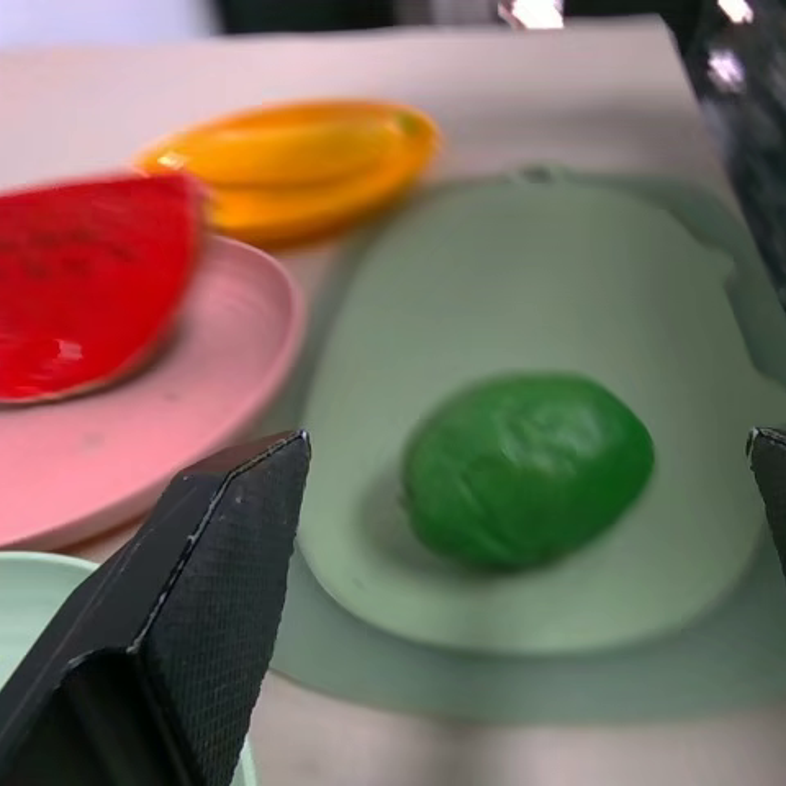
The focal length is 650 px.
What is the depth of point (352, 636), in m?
0.18
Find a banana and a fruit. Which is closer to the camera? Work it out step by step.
Banana: pixel (292, 149), depth ≈ 41.8 cm
Fruit: pixel (528, 467), depth ≈ 16.2 cm
Compare the depths: 16.2 < 41.8
Closer to the camera: fruit
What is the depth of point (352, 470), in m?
0.22
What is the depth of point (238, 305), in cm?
29.3
